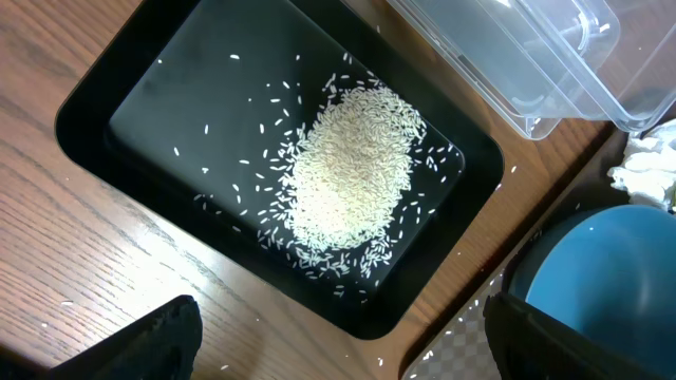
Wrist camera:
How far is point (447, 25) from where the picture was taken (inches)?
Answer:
11
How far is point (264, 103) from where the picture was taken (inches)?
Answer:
10
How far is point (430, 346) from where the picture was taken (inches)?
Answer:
12
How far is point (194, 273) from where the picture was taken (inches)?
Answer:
11
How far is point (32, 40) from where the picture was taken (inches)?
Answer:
9
